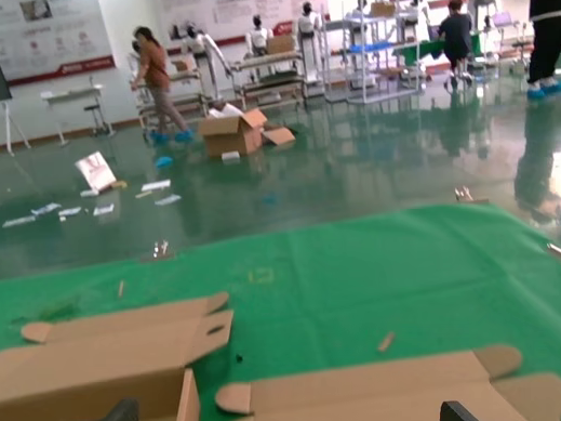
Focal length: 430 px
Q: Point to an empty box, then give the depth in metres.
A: (x=79, y=390), 0.41m
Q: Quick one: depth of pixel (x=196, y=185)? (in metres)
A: approximately 3.90m
